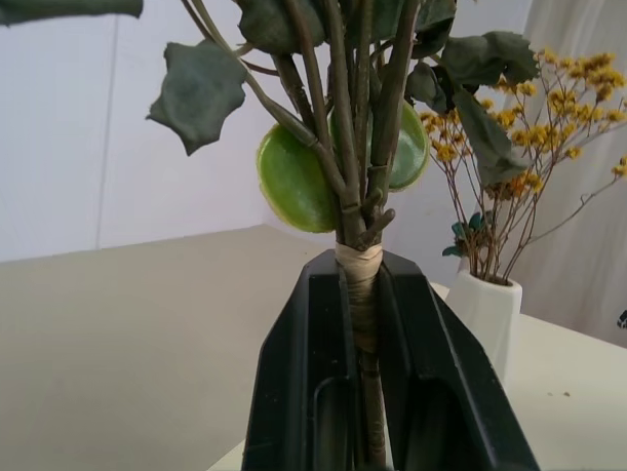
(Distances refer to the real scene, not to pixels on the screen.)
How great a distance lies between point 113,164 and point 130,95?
101 mm

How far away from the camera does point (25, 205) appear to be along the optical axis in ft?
1.611

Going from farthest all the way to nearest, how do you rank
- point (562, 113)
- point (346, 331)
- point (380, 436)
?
point (562, 113) → point (380, 436) → point (346, 331)

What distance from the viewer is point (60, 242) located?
21.36 inches

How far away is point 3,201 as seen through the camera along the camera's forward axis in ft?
1.540

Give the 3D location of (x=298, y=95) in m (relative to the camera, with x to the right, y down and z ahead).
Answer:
(-0.003, -0.030, 0.087)

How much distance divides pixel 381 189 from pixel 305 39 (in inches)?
1.30

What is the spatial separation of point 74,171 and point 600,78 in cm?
56.9

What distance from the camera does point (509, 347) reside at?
28.7 centimetres

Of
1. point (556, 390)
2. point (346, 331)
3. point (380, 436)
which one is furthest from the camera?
point (556, 390)

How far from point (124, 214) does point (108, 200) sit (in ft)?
0.124

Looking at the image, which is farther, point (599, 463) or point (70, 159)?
point (70, 159)

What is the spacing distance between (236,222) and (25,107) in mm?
449

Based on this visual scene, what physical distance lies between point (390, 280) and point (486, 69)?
0.201 ft

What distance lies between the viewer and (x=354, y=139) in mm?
81

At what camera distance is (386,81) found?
82 millimetres

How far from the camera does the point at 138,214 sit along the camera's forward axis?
0.641 metres

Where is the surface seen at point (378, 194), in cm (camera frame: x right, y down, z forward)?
(1.3, -0.8, 8.2)

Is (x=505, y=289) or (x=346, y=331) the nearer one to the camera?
(x=346, y=331)

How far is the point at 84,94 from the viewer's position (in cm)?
51.5

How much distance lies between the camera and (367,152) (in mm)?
83

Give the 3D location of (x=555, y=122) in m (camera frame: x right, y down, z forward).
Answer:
(0.172, -0.080, 0.285)

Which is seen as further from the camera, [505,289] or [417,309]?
[505,289]
